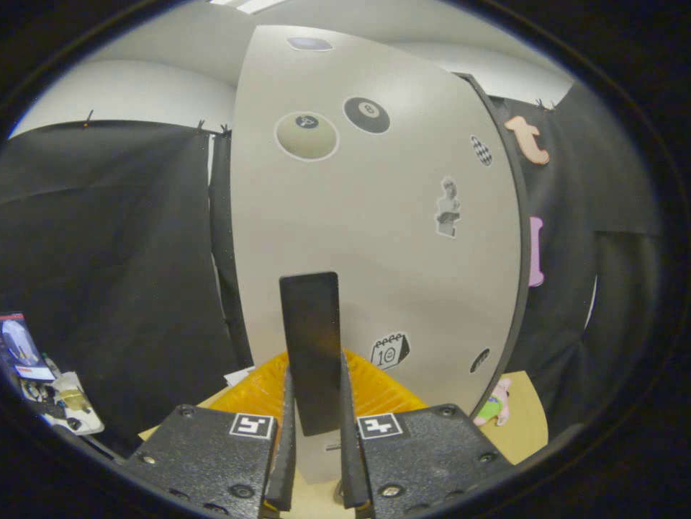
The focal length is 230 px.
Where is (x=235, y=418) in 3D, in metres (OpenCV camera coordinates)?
(-0.035, 0.064, 0.054)

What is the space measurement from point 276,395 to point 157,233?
2.795 feet

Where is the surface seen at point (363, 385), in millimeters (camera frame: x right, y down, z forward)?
(11, 69, 96)

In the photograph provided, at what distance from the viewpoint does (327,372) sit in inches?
4.47

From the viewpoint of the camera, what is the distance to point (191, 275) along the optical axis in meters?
0.744

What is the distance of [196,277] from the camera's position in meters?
0.763

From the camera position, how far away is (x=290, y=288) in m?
0.107

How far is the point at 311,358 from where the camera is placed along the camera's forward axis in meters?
0.110

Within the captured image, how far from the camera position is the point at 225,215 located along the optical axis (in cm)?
80.6

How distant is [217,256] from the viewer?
2.727 ft

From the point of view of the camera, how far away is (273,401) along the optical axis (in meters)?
0.079

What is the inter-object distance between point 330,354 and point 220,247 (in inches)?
34.15

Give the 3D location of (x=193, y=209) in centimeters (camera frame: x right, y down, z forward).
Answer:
(-59.0, -23.2, 75.0)

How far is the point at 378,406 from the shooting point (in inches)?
3.00
